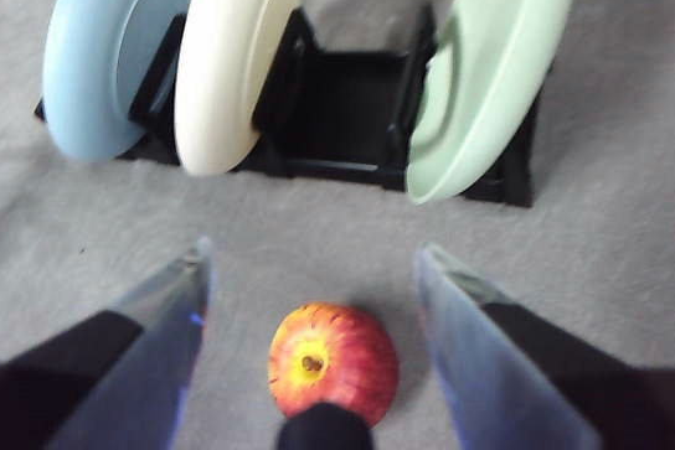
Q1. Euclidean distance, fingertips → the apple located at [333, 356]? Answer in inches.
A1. 7.3

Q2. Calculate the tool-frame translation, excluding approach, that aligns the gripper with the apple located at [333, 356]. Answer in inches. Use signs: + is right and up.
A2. (0.4, -5.5)

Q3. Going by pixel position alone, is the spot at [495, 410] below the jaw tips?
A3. yes

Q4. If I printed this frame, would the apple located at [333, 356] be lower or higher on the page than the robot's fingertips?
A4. lower

